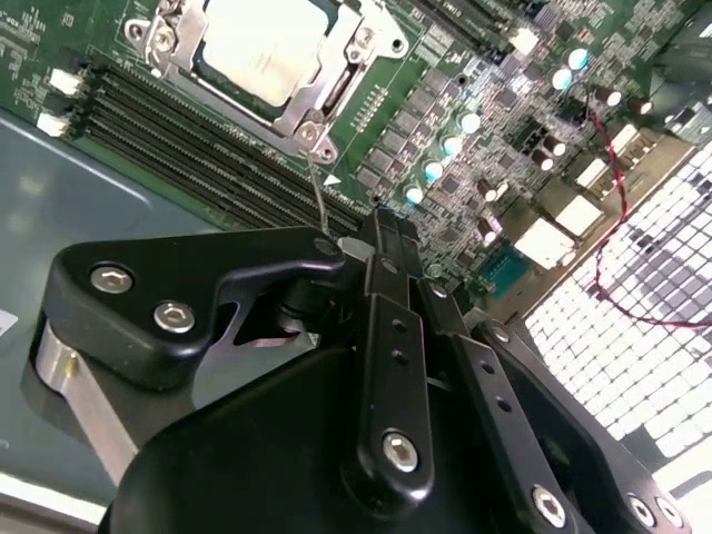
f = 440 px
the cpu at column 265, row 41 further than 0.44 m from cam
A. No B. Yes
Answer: A
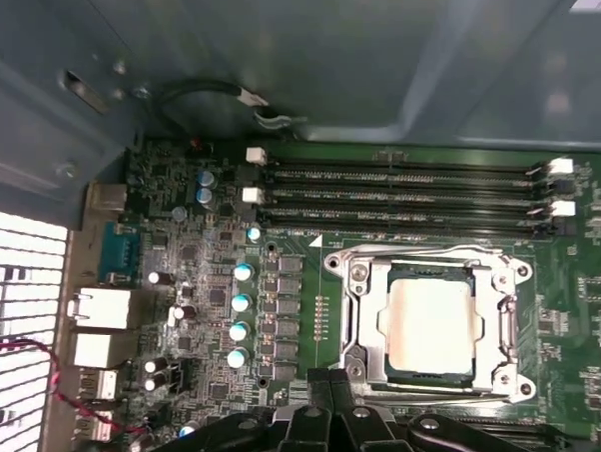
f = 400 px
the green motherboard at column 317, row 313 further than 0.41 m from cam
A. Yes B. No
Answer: B
